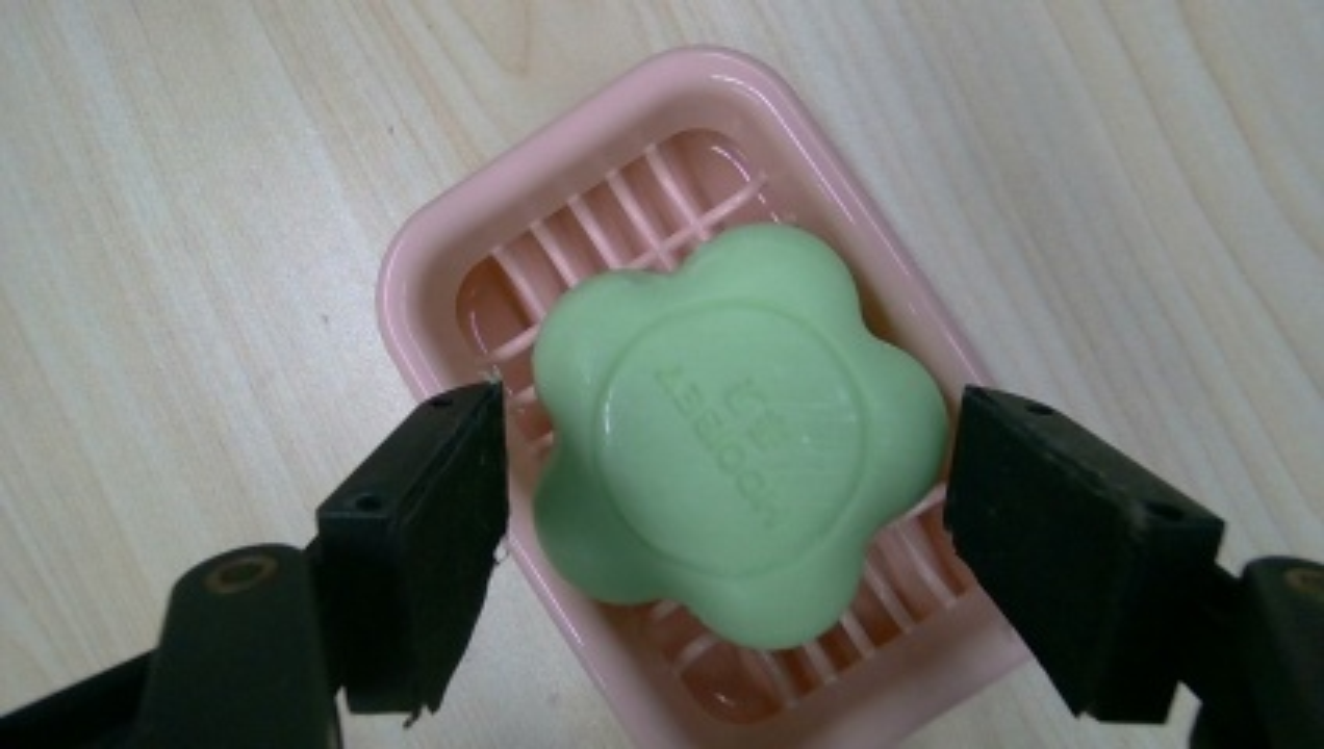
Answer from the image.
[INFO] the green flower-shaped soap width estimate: 5.7 cm
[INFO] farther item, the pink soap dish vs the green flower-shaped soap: The pink soap dish
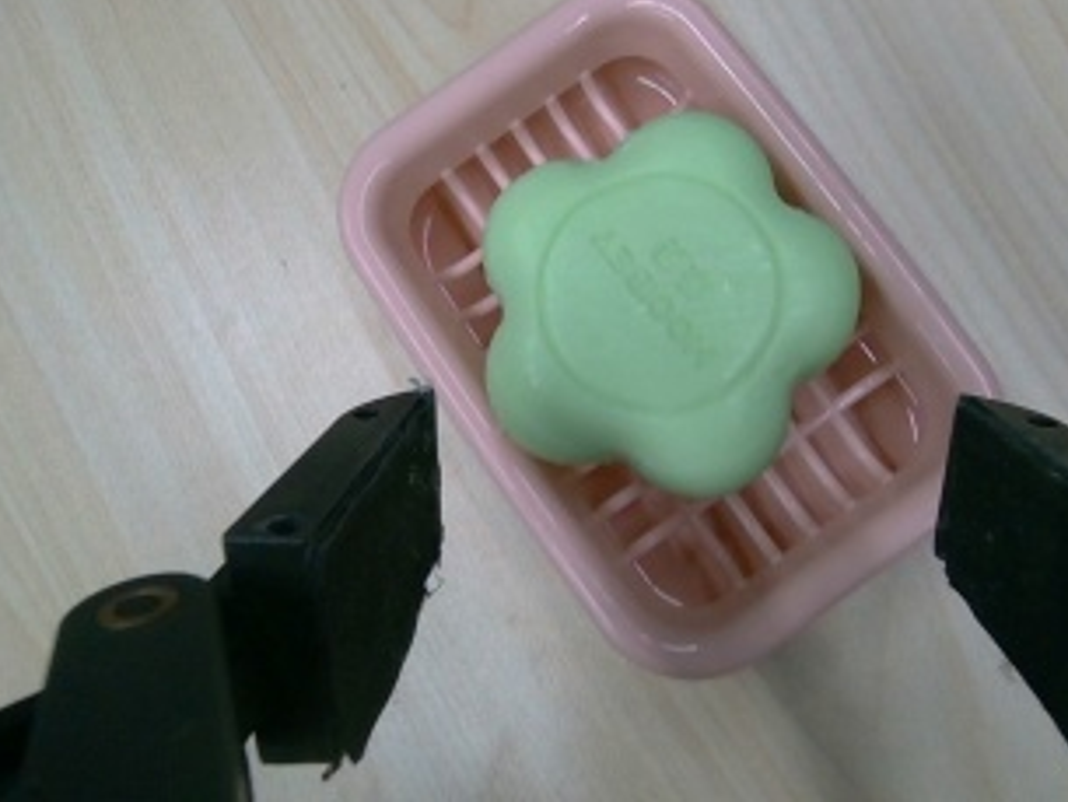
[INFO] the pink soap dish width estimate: 8.4 cm
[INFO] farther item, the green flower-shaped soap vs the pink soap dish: The pink soap dish
